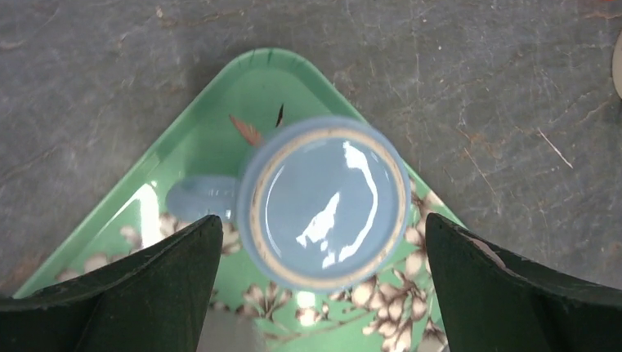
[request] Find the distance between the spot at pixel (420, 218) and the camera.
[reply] About 31.2 centimeters.
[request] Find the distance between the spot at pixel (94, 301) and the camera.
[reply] About 6.9 centimeters.
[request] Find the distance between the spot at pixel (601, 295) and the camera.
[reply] About 6.4 centimeters.
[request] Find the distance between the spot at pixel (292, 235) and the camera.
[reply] About 18.9 centimeters.
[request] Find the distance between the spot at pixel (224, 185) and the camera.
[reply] About 19.9 centimeters.
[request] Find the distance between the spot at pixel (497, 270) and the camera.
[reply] About 8.5 centimeters.
